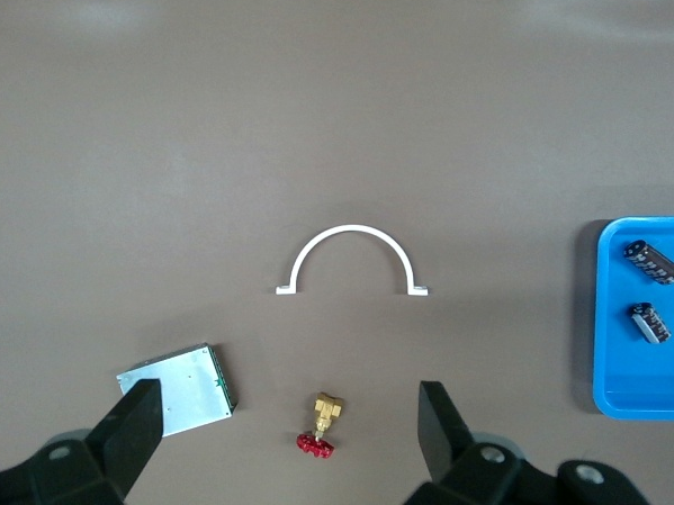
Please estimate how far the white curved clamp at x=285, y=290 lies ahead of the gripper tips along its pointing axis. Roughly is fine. 41 cm
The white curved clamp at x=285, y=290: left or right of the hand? left
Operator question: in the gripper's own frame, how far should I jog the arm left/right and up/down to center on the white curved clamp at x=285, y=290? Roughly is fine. left by 3 cm, then down by 4 cm
